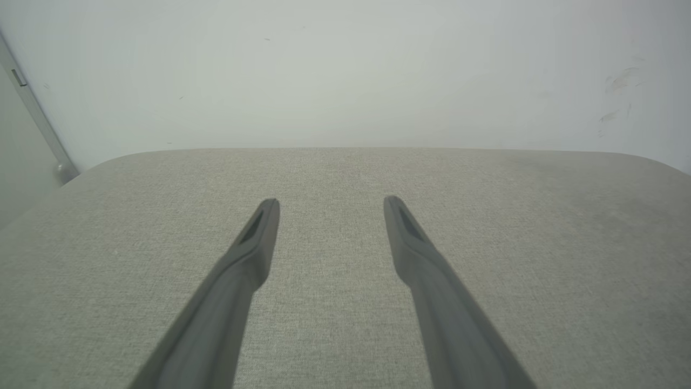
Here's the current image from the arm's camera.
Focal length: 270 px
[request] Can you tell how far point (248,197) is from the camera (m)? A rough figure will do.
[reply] 0.33
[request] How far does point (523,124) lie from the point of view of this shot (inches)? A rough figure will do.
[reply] 26
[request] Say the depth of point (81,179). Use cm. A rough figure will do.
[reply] 39
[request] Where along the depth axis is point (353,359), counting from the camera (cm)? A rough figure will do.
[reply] 18
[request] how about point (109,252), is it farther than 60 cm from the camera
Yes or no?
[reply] No
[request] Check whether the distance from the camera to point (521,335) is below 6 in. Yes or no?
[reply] No
